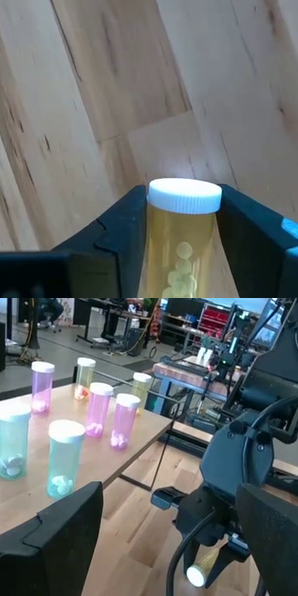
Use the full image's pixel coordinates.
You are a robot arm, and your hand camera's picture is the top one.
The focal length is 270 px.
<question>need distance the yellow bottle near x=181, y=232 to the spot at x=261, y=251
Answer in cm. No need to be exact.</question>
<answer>3 centimeters</answer>
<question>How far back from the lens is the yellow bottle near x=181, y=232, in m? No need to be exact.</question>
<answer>0.09 meters</answer>
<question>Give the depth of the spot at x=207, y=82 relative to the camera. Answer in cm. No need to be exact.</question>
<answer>10 centimeters</answer>
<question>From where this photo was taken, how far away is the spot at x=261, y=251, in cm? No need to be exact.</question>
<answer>7 centimeters</answer>
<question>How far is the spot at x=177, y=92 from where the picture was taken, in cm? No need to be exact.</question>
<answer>11 centimeters</answer>
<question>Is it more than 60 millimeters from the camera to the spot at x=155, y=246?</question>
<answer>yes</answer>
